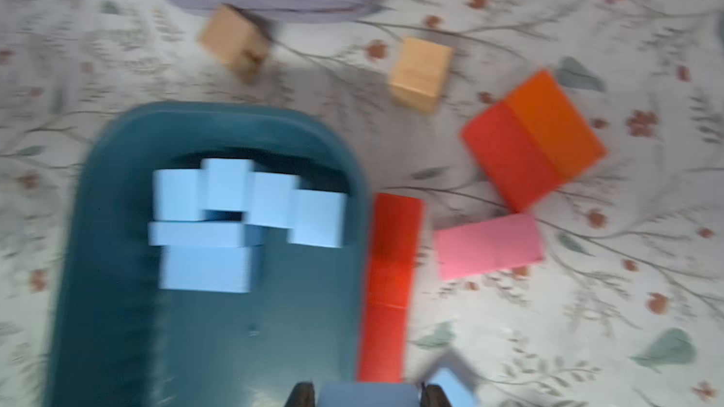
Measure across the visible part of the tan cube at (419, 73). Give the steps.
Physical span ≈ 3.1 cm
Edge pixels: (395, 65), (444, 82)
Apparent span = sqrt((444 - 395)^2 + (82 - 65)^2) = 52 px
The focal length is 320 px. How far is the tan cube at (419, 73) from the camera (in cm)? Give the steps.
Distance = focal length * physical span / apparent span = 320 * 3.1 / 52 = 19.1 cm
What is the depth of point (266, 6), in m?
0.22
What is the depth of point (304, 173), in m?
0.22
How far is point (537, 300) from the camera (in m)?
0.20
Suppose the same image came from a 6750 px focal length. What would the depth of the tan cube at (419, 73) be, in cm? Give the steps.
Distance = focal length * physical span / apparent span = 6750 * 3.1 / 52 = 402.4 cm
